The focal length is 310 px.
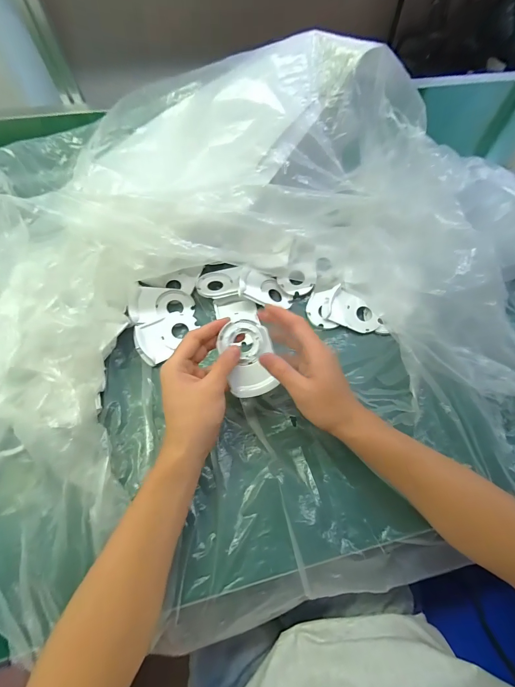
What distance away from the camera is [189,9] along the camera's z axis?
990 mm

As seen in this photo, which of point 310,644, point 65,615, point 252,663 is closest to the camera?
point 65,615

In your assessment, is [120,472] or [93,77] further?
[93,77]

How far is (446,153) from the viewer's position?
459 mm

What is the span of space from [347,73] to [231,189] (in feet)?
0.69

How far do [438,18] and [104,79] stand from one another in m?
1.34

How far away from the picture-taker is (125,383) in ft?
1.31

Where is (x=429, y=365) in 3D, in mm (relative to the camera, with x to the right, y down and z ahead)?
(207, 28, 357)

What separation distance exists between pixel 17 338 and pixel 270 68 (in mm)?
422

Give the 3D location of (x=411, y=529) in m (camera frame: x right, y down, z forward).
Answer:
(0.165, 0.199, 0.314)

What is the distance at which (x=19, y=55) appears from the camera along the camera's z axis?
3.302ft

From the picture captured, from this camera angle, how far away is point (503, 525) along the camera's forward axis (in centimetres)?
26.4

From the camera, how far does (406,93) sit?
0.39 meters

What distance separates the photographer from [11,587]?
0.948 ft

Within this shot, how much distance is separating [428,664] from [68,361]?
487 millimetres

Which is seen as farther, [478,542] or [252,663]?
[252,663]

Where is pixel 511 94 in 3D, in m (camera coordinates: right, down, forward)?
(1.563, -1.518, 1.853)

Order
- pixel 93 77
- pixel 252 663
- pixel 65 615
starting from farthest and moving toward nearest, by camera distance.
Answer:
pixel 93 77 > pixel 252 663 > pixel 65 615

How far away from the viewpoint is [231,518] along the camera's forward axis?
322mm

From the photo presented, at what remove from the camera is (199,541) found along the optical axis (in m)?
0.31

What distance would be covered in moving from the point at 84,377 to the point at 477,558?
43.8 cm

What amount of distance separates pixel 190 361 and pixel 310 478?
0.18 meters
